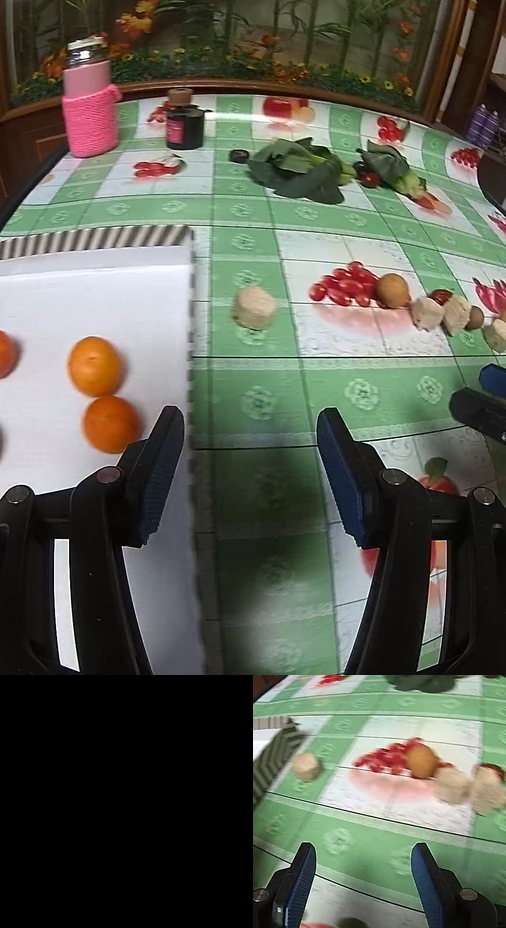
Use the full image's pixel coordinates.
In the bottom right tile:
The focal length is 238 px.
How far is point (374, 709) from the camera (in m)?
0.30
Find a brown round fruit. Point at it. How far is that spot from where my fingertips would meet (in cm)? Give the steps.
Where the fingertips would meet: at (361, 854), depth ≈ 12.9 cm
Brown round fruit: at (420, 761), depth ≈ 18.8 cm
Forward = object depth − fingertip depth = 18.8 − 12.9 = 5.9 cm
Right of the fingertips ≈ 4.8 cm
Down from the fingertips ≈ -5.9 cm
Straight-line distance = √(forward² + right² + down²) = √(5.9² + 4.8² + (-5.9)²) = 9.6 cm
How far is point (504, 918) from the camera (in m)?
0.06
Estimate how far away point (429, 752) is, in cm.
18.8
